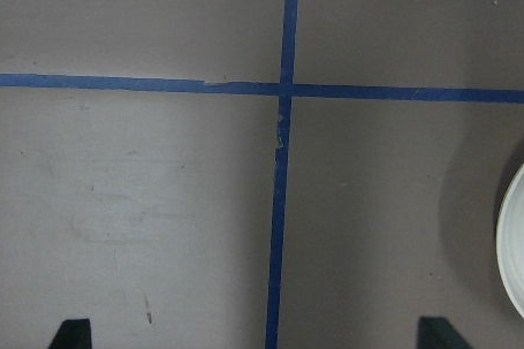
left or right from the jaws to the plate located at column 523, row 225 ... right
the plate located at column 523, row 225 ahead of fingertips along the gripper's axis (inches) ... 10.2
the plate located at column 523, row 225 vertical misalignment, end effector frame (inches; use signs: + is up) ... -1.5
